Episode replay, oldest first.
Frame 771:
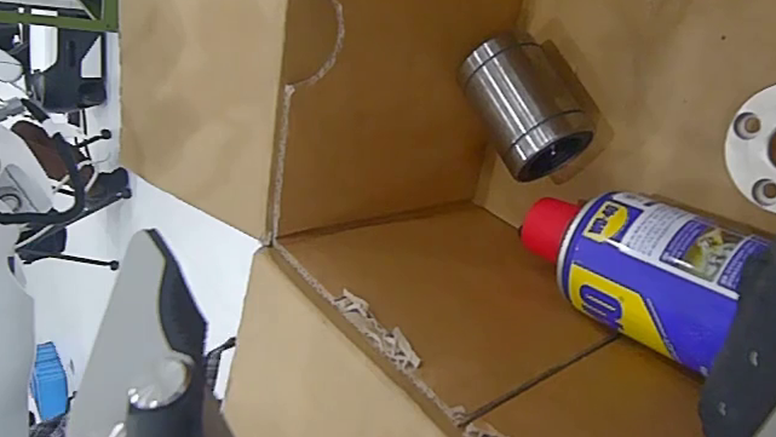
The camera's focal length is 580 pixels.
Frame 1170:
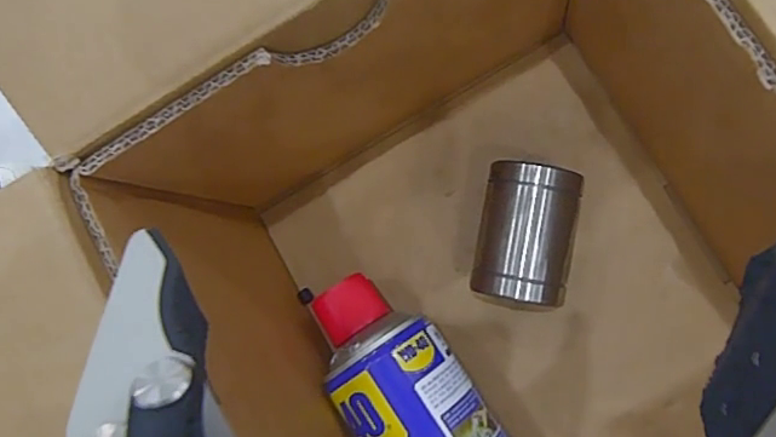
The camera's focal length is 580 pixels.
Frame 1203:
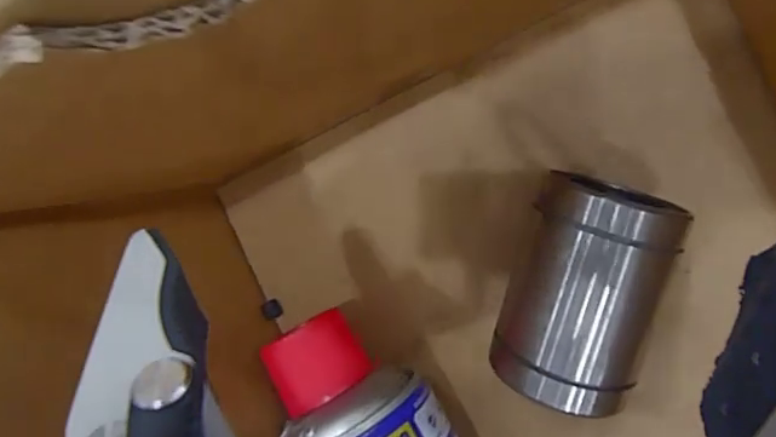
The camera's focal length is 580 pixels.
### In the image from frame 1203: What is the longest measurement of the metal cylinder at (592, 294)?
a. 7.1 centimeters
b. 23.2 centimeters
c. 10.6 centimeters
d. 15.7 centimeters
a.

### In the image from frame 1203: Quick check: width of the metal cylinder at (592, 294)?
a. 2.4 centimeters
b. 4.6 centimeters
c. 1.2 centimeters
b.

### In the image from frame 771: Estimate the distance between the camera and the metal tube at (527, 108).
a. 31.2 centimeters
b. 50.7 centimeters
a.

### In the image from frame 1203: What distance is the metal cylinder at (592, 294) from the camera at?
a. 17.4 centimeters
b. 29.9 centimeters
a.

